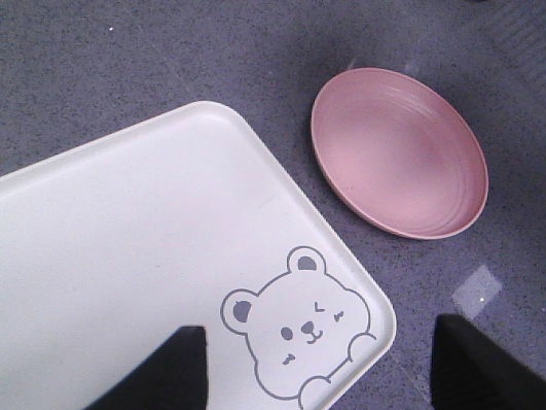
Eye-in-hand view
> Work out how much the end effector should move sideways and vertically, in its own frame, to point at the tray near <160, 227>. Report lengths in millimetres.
left 117 mm; down 73 mm
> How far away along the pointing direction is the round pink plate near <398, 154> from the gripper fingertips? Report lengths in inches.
16.5 in
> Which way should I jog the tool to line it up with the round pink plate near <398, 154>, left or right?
right
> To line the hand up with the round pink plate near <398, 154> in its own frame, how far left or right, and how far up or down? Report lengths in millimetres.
right 91 mm; down 54 mm
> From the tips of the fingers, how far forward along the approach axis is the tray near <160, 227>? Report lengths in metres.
0.267 m
